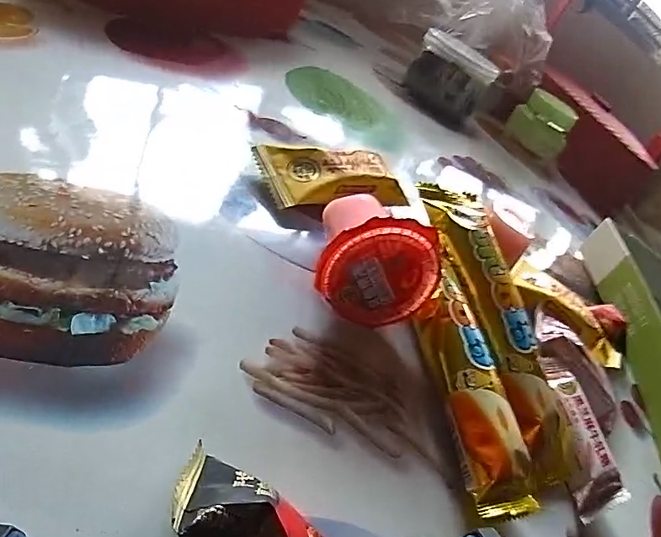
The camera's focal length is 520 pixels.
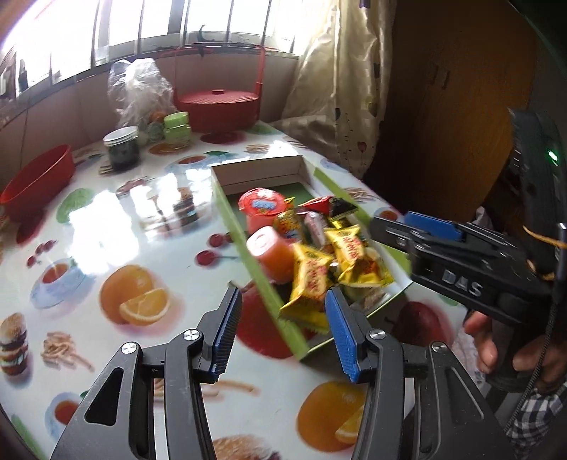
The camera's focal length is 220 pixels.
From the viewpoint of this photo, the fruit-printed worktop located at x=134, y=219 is 0.230 m away.
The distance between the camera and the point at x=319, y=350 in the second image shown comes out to 0.165 m.
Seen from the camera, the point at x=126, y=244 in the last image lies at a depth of 0.203 m.
